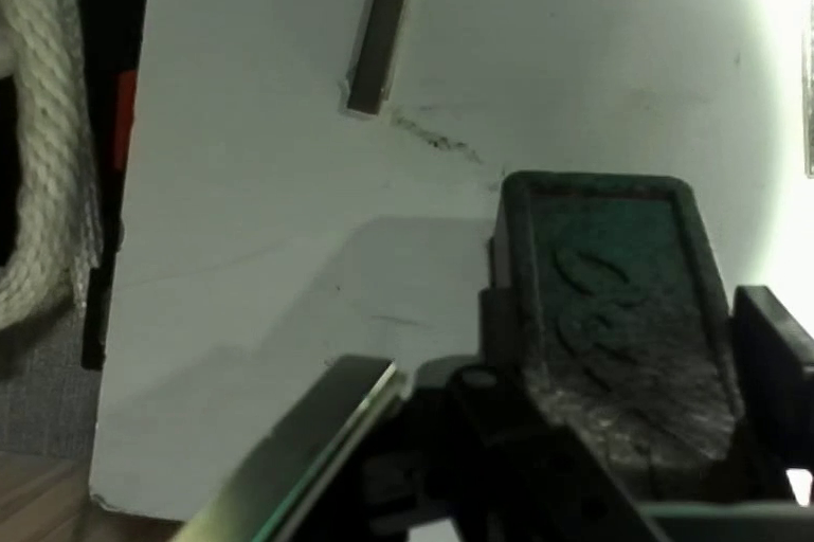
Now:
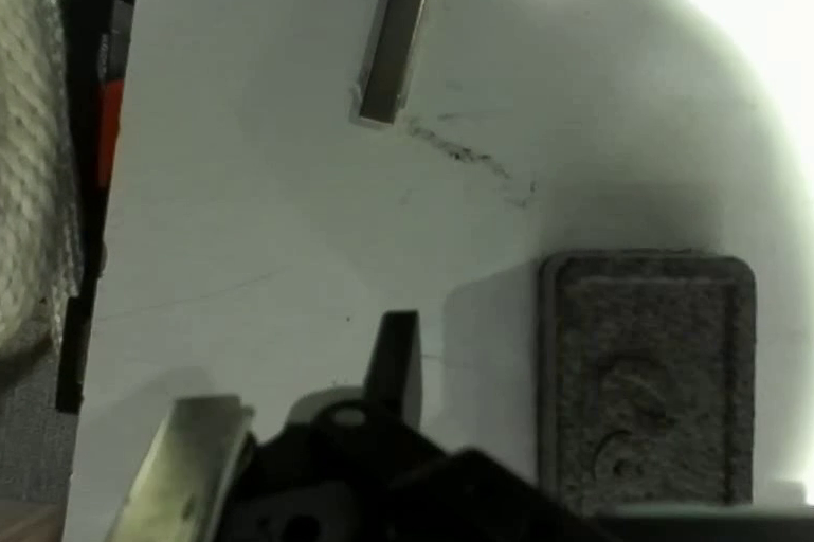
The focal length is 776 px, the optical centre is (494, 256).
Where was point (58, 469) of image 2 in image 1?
[77, 426]
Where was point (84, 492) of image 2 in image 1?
[108, 440]
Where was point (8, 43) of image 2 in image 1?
[34, 43]
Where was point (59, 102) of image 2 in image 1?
[79, 92]
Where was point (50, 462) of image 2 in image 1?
[69, 419]
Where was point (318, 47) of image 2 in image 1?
[311, 44]
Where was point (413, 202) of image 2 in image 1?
[397, 186]
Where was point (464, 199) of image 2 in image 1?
[442, 183]
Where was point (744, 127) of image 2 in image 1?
[697, 119]
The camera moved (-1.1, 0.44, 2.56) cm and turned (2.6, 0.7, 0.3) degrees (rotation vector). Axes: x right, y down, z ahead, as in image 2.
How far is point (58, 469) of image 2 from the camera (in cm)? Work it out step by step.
Match in image 1: (77, 426)
Lens distortion: small
Corrected for the turn = (77, 426) rotated by (-2.6, -0.7, -0.3) degrees = (61, 467)
Disparity in x = 61 − 58 = 3 px, too small to triangulate
Depth by eye ≈ 115.6 cm
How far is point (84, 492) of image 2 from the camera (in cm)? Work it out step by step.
Match in image 1: (108, 440)
Lens distortion: small
Corrected for the turn = (108, 440) rotated by (-2.6, -0.7, -0.3) degrees = (92, 481)
Disparity in y = 481 − 492 = -11 px
Pixels from centre = 481 − 256 = 225 px
Depth = (focal length × move down − pixels from centre × move ahead) / disparity = (776 × 0.44 − 225 × 2.56) / (-11) = (341.44 − 576) / (-11) = -234.56 / (-11) = 21.3 cm
